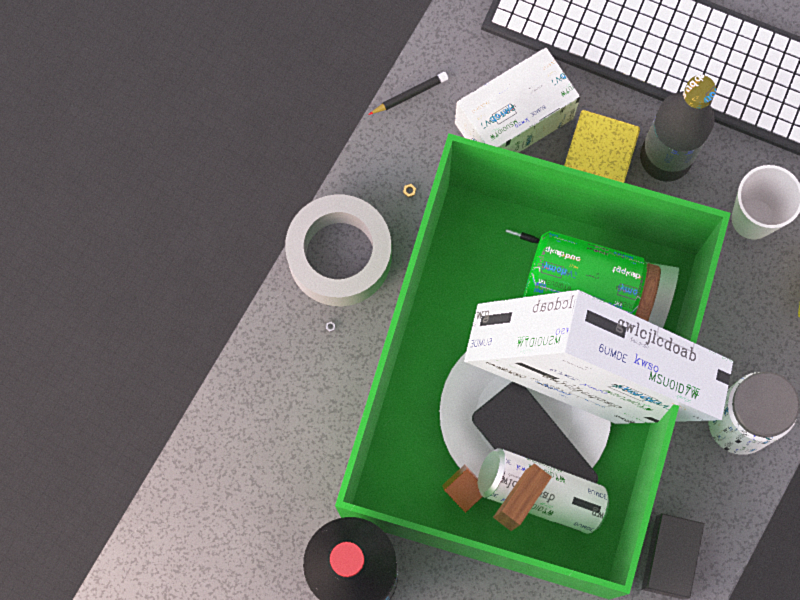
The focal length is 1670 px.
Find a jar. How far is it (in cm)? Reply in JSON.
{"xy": [756, 413], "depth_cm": 169.2}
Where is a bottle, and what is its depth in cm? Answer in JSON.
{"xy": [350, 561], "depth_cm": 149.7}
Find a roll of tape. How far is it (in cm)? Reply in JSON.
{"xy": [327, 216], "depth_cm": 184.6}
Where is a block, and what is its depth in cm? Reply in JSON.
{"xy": [522, 497], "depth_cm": 167.8}
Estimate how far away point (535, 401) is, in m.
1.80
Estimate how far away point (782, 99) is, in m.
1.89
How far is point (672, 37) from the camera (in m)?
1.91
